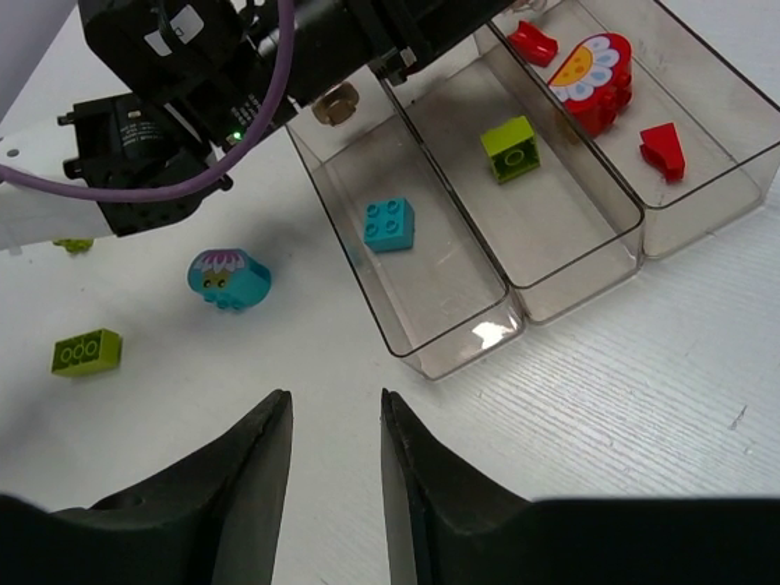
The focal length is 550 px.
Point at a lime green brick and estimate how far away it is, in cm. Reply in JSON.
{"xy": [94, 352], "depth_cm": 49.2}
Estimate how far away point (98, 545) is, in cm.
4.4
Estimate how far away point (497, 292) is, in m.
0.369
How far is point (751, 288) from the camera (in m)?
0.306
